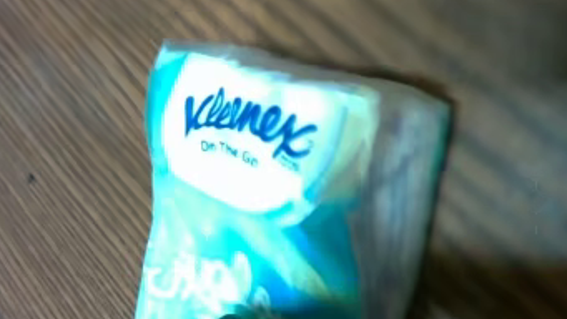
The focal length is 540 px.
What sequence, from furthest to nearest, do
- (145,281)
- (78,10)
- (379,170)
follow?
(78,10)
(145,281)
(379,170)

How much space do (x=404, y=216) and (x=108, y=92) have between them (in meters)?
0.10

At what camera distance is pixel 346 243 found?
8.3 centimetres

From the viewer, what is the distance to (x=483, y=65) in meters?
0.10

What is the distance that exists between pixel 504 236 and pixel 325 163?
4.1cm

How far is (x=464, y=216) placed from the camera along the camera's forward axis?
101 millimetres

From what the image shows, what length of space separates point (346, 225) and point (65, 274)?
0.410 feet

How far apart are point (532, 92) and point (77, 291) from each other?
0.477 ft

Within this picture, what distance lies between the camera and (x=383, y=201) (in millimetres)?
88

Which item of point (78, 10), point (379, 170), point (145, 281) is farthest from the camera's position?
point (78, 10)

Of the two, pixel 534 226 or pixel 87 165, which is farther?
pixel 87 165

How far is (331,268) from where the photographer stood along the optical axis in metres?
0.08

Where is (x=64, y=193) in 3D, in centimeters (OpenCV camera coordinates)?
(-6.6, 1.0, 17.5)

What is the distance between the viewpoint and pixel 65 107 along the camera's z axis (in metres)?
0.17

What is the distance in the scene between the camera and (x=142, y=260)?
0.513 feet

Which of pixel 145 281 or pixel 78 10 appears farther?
pixel 78 10

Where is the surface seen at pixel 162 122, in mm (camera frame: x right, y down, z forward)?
(-21, -7, 100)

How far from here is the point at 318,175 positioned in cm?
8.1

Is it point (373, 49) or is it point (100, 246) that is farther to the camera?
point (100, 246)

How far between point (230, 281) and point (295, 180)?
21 millimetres

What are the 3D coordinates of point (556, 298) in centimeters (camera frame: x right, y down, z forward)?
(4.9, 2.5, 9.2)

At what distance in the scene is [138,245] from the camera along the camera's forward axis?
15.6 cm
